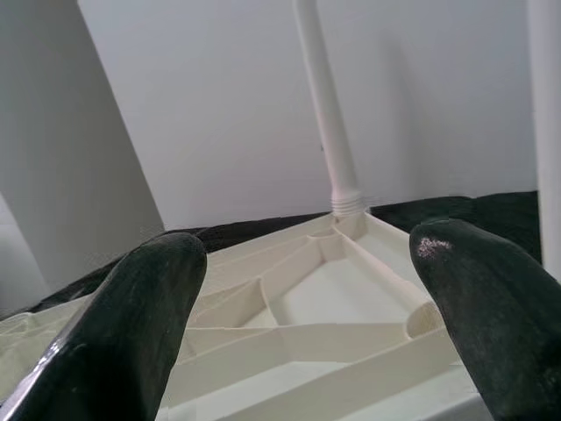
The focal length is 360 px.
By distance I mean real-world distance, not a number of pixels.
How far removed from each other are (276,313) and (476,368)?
0.953ft

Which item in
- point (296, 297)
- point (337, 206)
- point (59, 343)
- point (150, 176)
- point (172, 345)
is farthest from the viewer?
point (150, 176)

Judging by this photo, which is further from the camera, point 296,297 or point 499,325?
point 296,297

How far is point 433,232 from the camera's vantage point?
8.8 cm

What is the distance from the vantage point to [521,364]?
62 millimetres

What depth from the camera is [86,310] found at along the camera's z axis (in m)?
0.061

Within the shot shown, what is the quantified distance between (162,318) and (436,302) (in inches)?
2.64

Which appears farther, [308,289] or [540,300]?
[308,289]

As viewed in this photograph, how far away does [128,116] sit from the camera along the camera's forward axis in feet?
2.849

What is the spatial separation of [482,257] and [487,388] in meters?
0.027

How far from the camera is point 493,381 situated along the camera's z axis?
2.77 inches

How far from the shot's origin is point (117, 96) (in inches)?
34.24

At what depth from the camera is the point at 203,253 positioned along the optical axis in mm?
101

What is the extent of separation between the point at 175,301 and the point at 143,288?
0.048ft

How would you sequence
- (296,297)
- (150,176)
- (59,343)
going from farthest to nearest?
(150,176) > (296,297) > (59,343)

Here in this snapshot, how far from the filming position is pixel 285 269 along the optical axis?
42.4 centimetres

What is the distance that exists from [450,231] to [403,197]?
524 millimetres

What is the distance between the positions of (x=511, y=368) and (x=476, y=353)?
0.010m

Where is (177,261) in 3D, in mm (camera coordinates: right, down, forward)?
(-24, 13, 82)

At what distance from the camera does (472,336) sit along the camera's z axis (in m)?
0.076

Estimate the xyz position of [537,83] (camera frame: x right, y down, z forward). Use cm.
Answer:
(13.7, -6.5, 18.7)

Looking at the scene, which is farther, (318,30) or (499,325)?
(318,30)

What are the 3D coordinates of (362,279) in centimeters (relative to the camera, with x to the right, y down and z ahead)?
(8.8, 7.8, 38.0)
